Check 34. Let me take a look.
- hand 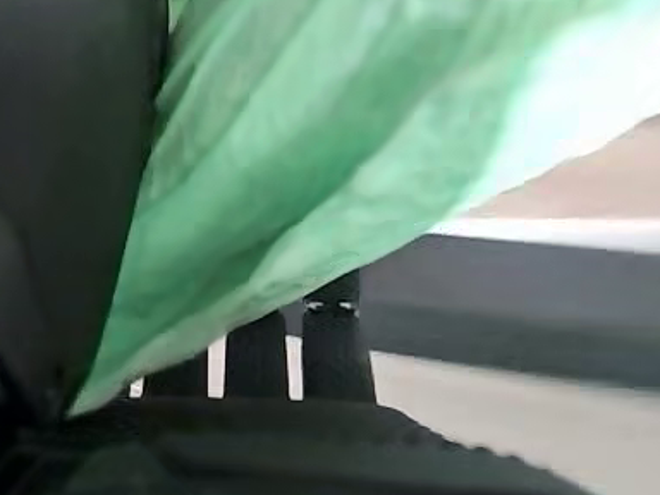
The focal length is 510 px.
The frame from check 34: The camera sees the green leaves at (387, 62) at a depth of 8.9 centimeters.
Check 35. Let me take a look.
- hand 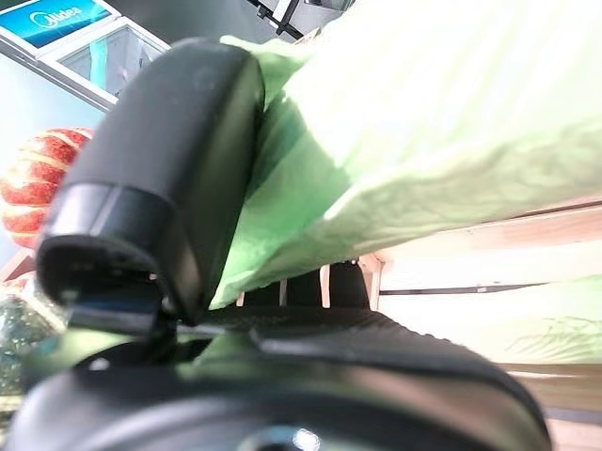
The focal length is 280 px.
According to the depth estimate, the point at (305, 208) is 9.3 centimeters from the camera.
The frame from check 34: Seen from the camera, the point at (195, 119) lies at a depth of 8.4 centimeters.
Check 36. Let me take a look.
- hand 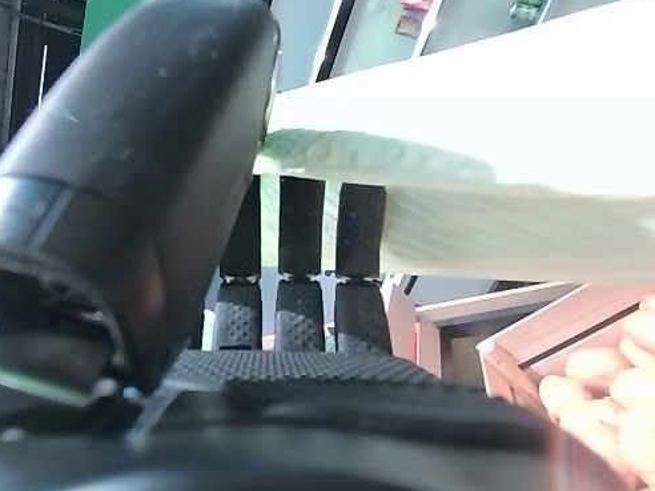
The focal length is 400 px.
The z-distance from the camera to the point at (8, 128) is 278.9 centimeters.
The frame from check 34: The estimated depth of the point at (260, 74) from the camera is 8.5 centimeters.
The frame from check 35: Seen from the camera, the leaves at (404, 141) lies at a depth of 8.0 centimeters.
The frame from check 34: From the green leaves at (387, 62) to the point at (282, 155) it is 2.2 centimeters.
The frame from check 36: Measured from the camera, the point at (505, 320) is 75.9 centimeters away.
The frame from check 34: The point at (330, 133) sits 8.9 centimeters from the camera.
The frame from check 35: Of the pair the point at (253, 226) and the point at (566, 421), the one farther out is the point at (566, 421).
